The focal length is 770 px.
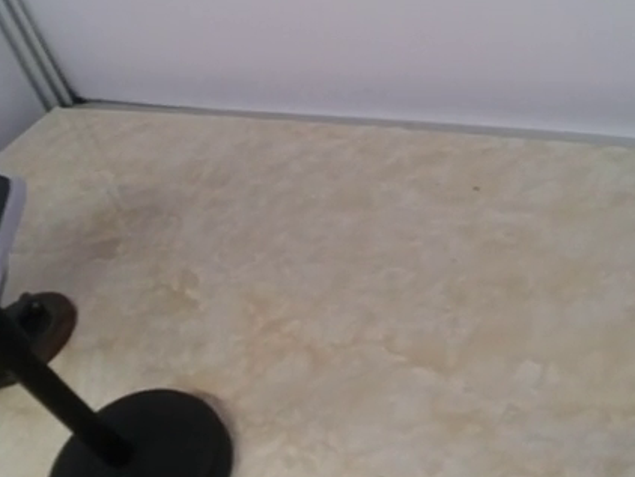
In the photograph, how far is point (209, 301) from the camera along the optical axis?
0.521 metres

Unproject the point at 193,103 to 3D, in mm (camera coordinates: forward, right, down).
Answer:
(823, -135, -147)

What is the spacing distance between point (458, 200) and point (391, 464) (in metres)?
0.208

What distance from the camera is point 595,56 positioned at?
1.663 ft

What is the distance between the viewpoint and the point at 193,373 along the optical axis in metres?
0.471

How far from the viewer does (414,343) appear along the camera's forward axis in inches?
16.95

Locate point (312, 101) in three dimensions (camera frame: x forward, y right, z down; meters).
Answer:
(0.712, -0.005, -0.128)

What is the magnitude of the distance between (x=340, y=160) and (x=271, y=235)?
0.304 feet

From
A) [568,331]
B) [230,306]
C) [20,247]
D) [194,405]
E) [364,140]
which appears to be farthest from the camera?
[20,247]

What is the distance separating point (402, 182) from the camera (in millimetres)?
554

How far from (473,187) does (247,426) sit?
226 mm

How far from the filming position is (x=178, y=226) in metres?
0.612

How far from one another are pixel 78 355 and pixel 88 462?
126 millimetres

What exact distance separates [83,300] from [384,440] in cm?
29.2

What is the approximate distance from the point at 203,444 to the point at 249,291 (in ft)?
0.450

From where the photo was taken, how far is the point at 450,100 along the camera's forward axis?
612mm

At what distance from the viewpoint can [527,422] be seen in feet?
1.196

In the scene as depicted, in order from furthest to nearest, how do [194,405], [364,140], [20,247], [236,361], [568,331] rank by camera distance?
[20,247], [364,140], [236,361], [194,405], [568,331]

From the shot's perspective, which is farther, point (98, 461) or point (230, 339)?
point (230, 339)

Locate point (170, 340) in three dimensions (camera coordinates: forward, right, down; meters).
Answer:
(0.504, -0.097, 0.068)

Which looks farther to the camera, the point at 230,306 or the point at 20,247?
the point at 20,247

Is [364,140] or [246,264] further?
[364,140]

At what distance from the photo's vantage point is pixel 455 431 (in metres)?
0.375
